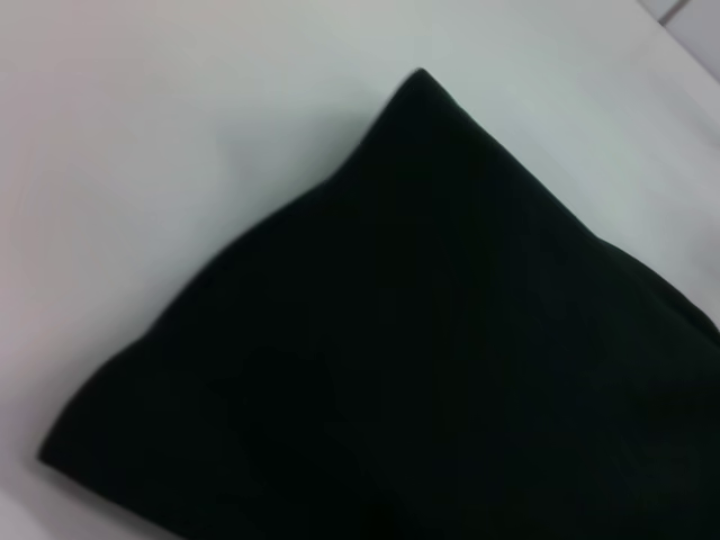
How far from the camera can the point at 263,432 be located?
0.200 m

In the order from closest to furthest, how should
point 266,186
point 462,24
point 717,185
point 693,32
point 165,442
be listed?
point 165,442 < point 266,186 < point 462,24 < point 717,185 < point 693,32

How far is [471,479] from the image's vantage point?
227 millimetres

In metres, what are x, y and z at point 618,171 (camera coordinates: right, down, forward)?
(0.169, -0.066, 0.441)

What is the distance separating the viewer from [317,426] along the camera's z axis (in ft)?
0.686

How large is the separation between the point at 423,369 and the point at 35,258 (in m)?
0.128

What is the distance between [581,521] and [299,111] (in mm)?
200

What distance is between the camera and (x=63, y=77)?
0.246 meters

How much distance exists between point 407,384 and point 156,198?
0.107 meters

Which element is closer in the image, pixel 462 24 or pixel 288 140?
pixel 288 140

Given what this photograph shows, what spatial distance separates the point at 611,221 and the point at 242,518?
0.295m

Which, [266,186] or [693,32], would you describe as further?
[693,32]

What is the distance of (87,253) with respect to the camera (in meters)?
0.211

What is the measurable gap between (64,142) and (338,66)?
0.154m

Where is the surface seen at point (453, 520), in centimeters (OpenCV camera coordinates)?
(3.2, 7.7, 21.7)

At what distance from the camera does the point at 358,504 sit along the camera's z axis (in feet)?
0.670

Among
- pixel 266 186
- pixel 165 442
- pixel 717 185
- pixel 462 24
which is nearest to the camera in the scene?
pixel 165 442

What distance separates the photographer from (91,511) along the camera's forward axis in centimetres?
17.1

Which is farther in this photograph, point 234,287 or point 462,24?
point 462,24

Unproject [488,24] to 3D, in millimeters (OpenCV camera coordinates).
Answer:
(92, -170, 467)

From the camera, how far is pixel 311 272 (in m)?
0.235

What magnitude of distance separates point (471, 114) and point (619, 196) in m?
0.111

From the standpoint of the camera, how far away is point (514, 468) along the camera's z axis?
0.237 m
